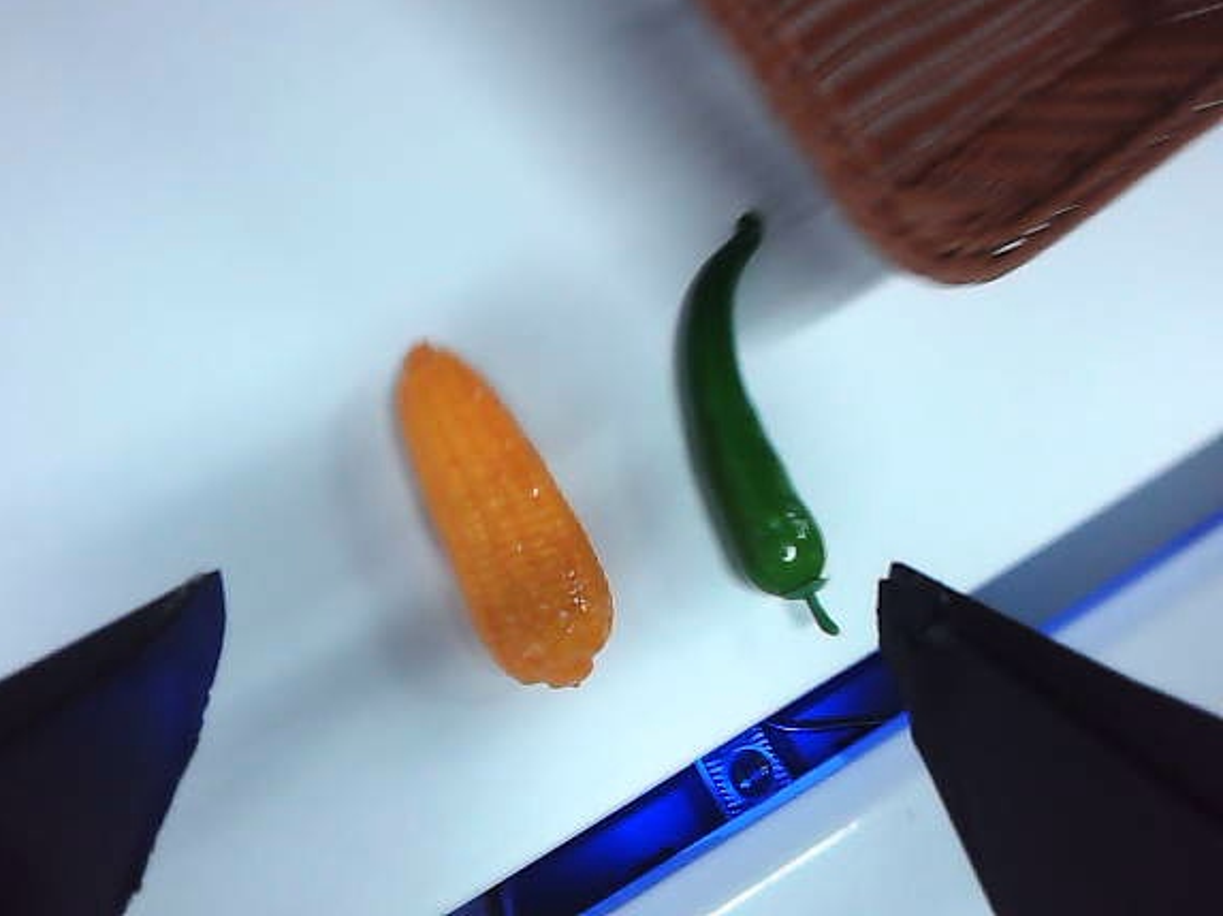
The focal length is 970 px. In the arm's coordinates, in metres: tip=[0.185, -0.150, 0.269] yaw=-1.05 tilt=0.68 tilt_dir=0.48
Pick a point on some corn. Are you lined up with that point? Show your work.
Corn: at (498, 513)
Spot straight below the gripper: (536, 675)
Offset right in the image: about -0.013 m
Offset up in the image: about 0.051 m
Image right, in the arm's axes = (cos(yaw), sin(yaw)) = (cos(-1.05), sin(-1.05)) = (0.498, -0.867)
Image up, in the arm's axes = (-sin(yaw), cos(yaw)) = (0.867, 0.498)
Move = offset right * image right + offset up * image up = -0.013 * (0.498, -0.867) + 0.051 * (0.867, 0.498) = (0.038, 0.037) m
Target = tip + move = (0.185, -0.150) + (0.038, 0.037) = (0.223, -0.113) m
Distance to move = sqrt(0.038^2 + 0.037^2) = 0.053 m
Lined up (within 0.02 m)? 0.053 >= 0.02, so no
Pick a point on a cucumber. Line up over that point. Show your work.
Cucumber: at (743, 425)
Spot straight below the gripper: (536, 675)
Offset right in the image: about 0.078 m
Offset up in the image: about 0.089 m
Image right, in the arm's axes = (cos(yaw), sin(yaw)) = (cos(-1.05), sin(-1.05)) = (0.498, -0.867)
Image up, in the arm's axes = (-sin(yaw), cos(yaw)) = (0.867, 0.498)
Move = offset right * image right + offset up * image up = 0.078 * (0.498, -0.867) + 0.089 * (0.867, 0.498) = (0.116, -0.023) m
Target = tip + move = (0.185, -0.150) + (0.116, -0.023) = (0.301, -0.173) m
Distance to move = sqrt(0.116^2 + (-0.023)^2) = 0.118 m
Lined up to begin with (within 0.02 m)? 0.118 >= 0.02, so no
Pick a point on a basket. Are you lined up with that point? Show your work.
Basket: at (970, 62)
Spot straight below the gripper: (536, 675)
Offset right in the image: about 0.177 m
Offset up in the image: about 0.242 m
Image right, in the arm's axes = (cos(yaw), sin(yaw)) = (cos(-1.05), sin(-1.05)) = (0.498, -0.867)
Image up, in the arm's axes = (-sin(yaw), cos(yaw)) = (0.867, 0.498)
Move = offset right * image right + offset up * image up = 0.177 * (0.498, -0.867) + 0.242 * (0.867, 0.498) = (0.298, -0.033) m
Target = tip + move = (0.185, -0.150) + (0.298, -0.033) = (0.483, -0.183) m
Distance to move = sqrt(0.298^2 + (-0.033)^2) = 0.300 m
Lined up (within 0.02 m)? 0.300 >= 0.02, so no
